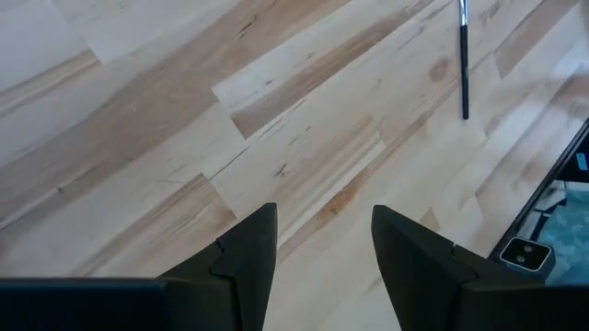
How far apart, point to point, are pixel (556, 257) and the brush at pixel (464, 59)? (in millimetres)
I'd say 300 millimetres.

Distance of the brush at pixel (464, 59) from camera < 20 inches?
Yes.

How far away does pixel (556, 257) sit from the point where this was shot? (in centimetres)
It's roughly 39.9 centimetres from the lens.

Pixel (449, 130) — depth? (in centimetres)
Somewhere near 33.6 centimetres.

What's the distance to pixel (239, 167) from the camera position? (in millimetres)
Roughly 222 millimetres.

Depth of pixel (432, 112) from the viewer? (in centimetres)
Its depth is about 32.0 centimetres.

